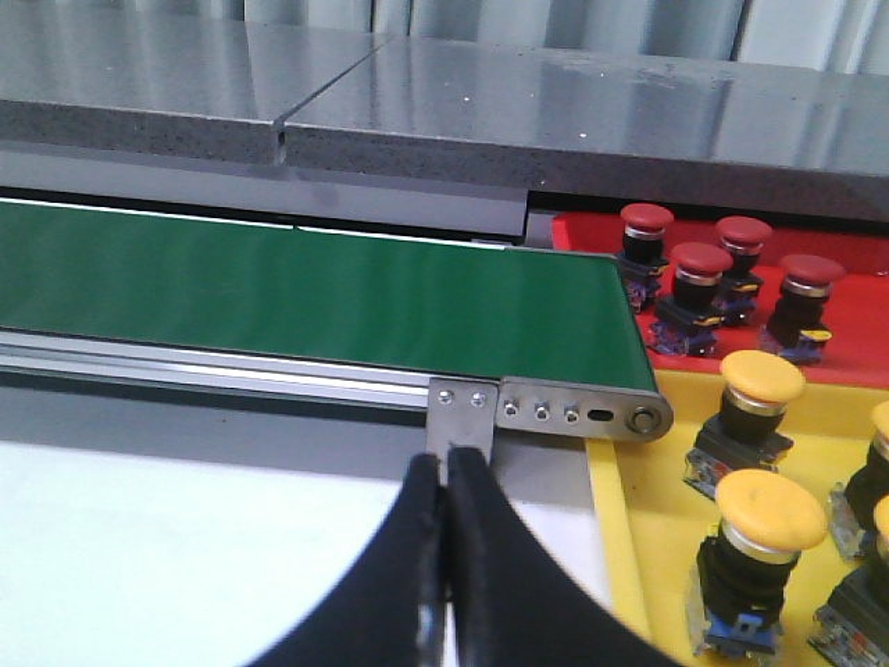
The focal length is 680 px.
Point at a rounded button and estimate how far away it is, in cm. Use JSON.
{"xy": [643, 216], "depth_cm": 50.0}
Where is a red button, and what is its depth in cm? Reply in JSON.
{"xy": [810, 270], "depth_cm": 43.0}
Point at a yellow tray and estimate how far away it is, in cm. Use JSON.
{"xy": [656, 520], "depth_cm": 34.4}
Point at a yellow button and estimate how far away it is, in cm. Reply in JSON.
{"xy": [767, 506], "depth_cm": 25.5}
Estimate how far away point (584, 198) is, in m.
0.610
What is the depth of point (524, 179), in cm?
59.6
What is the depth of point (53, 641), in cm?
27.1
